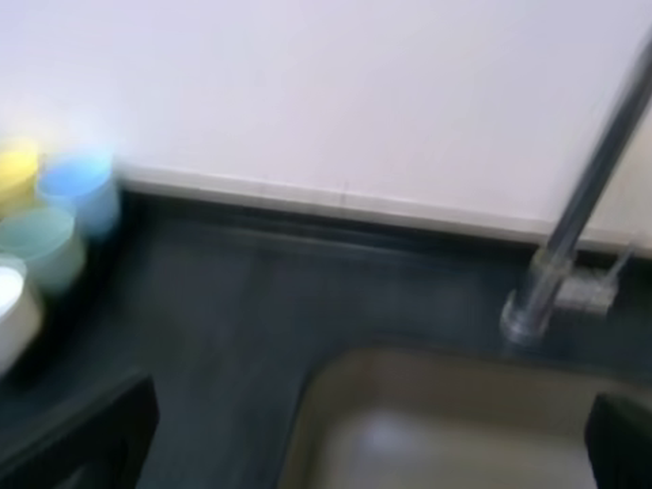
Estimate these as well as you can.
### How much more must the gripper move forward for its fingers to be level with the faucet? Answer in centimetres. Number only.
28.9

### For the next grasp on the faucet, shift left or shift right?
right

